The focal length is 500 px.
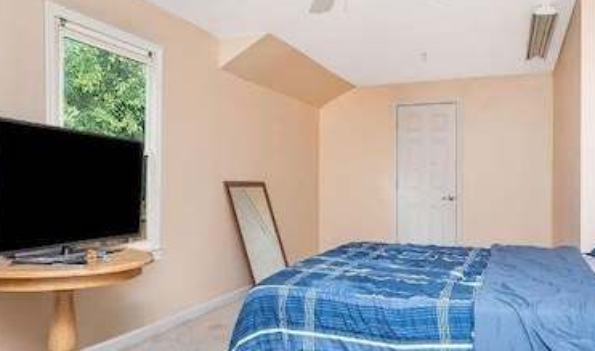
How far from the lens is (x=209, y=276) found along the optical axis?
4.49 metres

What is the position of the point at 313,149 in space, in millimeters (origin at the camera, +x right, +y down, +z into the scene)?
(220, -342, 6554)

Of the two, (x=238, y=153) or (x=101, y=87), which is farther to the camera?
(x=238, y=153)

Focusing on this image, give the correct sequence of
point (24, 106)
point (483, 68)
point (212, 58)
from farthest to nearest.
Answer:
1. point (483, 68)
2. point (212, 58)
3. point (24, 106)

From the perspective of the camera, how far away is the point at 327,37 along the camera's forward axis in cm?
456

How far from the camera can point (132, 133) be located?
12.2 ft

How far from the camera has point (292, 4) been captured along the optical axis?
12.2 feet

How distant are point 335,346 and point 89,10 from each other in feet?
8.44

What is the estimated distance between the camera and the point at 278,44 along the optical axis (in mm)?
4636

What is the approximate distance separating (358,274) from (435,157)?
12.8 ft

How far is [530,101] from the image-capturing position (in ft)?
18.3

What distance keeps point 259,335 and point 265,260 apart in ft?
9.32

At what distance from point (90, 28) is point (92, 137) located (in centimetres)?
92

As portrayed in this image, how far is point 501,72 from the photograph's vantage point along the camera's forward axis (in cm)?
563

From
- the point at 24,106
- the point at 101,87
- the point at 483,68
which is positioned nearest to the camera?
the point at 24,106

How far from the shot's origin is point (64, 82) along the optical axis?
3.20 meters

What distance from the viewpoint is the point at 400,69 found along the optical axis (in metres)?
5.62

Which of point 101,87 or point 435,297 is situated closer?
point 435,297

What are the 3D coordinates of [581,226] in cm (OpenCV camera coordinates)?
(187, 34, 322)

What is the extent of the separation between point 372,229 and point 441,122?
1.61m

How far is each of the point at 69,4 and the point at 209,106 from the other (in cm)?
152

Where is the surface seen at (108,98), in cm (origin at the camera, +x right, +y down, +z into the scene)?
(-128, -53, 351)

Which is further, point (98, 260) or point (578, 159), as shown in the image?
point (578, 159)
